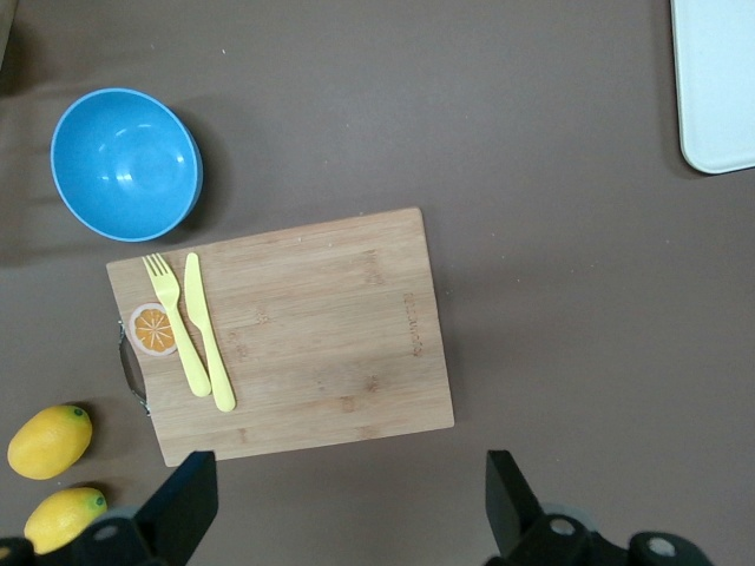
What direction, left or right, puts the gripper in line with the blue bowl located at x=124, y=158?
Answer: Left.
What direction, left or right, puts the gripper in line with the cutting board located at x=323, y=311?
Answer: Left.
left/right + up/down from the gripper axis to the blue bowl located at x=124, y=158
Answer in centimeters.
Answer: It's 24.1 cm left and 16.4 cm up.
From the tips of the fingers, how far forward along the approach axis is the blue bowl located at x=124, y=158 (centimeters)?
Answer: Around 29.4 cm to go.
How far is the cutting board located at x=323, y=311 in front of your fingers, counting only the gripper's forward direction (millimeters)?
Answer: Approx. 306 mm.
